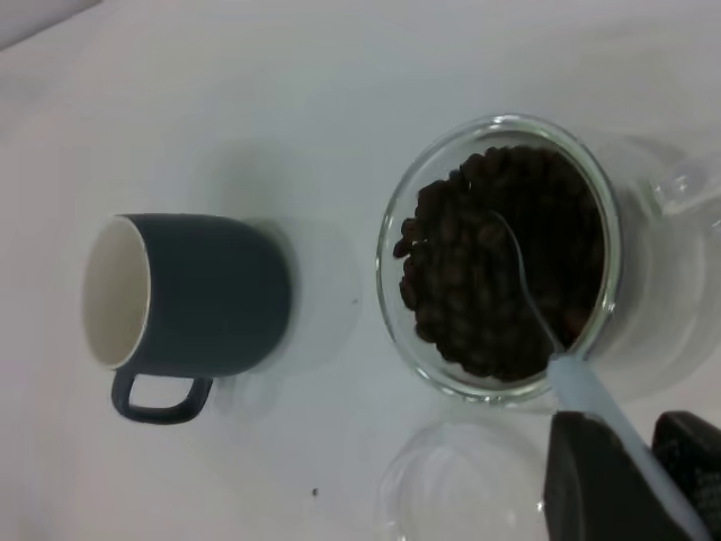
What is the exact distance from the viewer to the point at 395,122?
337mm

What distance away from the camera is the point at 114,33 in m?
0.557

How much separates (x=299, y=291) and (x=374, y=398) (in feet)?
0.257

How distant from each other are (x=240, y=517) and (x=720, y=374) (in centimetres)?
27.8

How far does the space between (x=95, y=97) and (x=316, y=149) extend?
0.288 meters

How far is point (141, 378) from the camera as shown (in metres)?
0.495

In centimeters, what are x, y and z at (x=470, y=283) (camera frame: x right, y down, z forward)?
(3.6, 0.2, 21.6)

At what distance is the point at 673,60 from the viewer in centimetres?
24.8

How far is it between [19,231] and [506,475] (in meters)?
0.568

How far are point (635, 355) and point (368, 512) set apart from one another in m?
0.152

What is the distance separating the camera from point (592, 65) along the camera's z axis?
268mm

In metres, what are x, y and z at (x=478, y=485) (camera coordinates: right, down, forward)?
(0.053, 0.089, 0.294)

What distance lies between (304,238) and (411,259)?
0.151m

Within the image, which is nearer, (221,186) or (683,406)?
(683,406)

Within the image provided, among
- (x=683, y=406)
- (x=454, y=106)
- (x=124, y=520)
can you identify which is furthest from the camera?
(x=124, y=520)

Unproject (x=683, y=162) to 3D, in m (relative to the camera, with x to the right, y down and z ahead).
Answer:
(0.115, -0.040, 0.242)

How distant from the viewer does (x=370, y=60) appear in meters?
0.353

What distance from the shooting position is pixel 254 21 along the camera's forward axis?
426 mm

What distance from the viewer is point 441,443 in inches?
12.10

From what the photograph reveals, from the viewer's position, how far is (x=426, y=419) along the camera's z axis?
0.313 metres

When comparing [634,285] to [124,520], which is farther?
[124,520]

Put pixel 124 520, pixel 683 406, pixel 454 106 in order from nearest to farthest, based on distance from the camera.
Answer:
pixel 683 406 < pixel 454 106 < pixel 124 520

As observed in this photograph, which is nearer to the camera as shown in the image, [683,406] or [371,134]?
[683,406]
